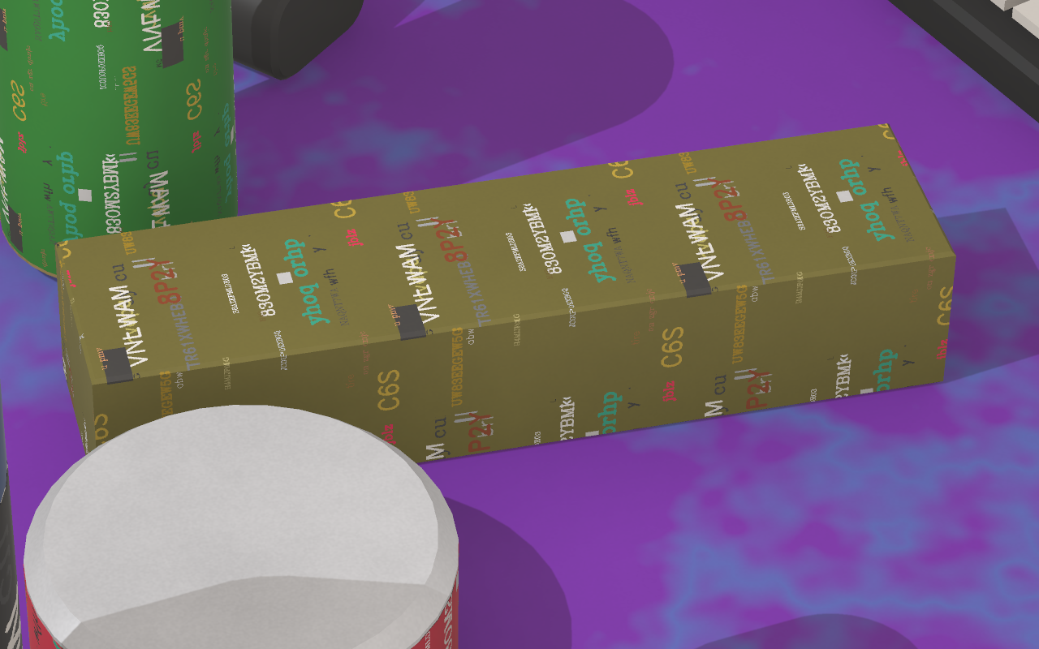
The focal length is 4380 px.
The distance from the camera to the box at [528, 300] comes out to 90.6 cm.
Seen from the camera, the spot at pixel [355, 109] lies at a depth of 101.5 cm.
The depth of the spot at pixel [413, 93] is 102.0 cm.
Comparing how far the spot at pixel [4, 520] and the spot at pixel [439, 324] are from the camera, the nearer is the spot at pixel [4, 520].
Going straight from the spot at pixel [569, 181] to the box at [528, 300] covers 4.1 cm.
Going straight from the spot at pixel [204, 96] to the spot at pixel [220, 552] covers 12.9 cm.
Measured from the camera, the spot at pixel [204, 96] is 93.8 cm away.
